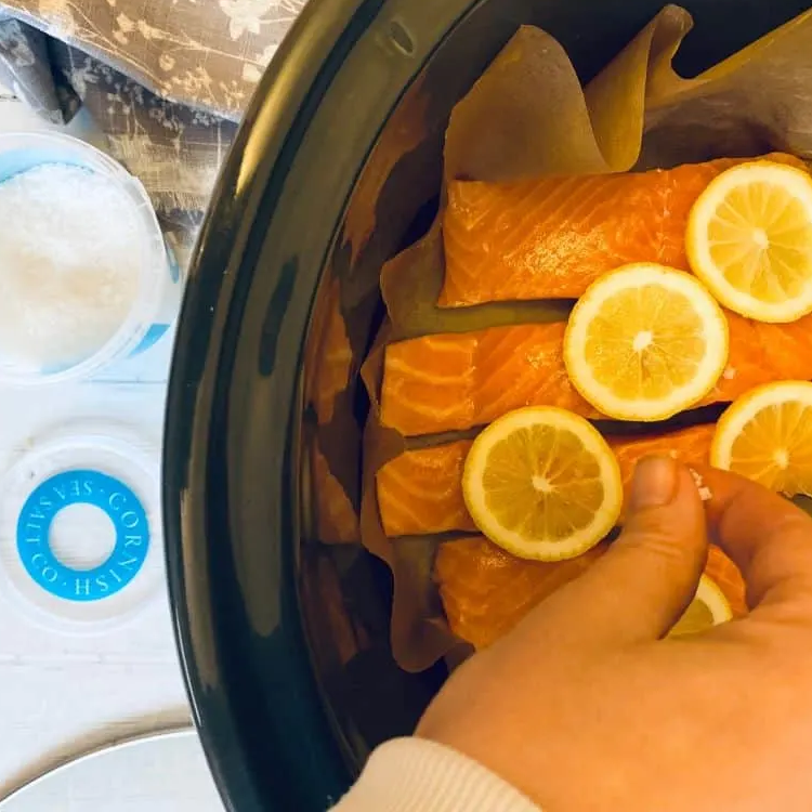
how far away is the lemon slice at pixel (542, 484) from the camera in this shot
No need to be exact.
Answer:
47 cm
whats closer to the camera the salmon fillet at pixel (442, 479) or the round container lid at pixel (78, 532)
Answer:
the salmon fillet
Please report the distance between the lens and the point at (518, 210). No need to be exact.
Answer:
48 cm
